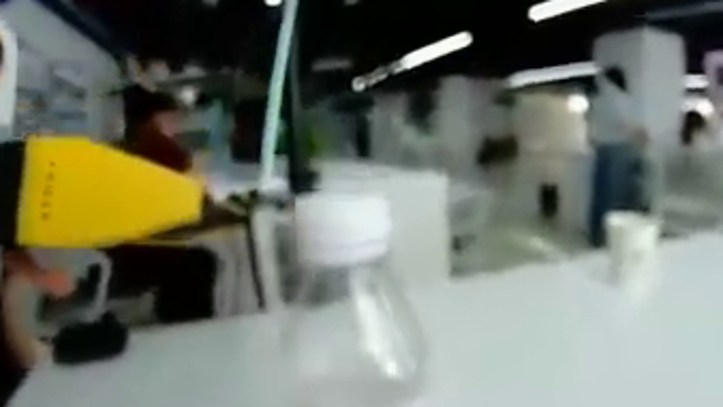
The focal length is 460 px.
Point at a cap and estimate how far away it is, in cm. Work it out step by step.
Location: (343, 225)
Edges: (296, 229), (390, 229)
Apparent size = 390 - 296 = 94 px
Real size ~ 3.1 cm
Depth = focal length * real size / apparent size = 460 * 3.1 / 94 = 15.2 cm
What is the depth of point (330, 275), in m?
0.150
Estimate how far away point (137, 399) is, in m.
0.347
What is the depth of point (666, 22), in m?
4.206
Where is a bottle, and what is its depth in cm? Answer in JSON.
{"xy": [351, 341], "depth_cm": 14.9}
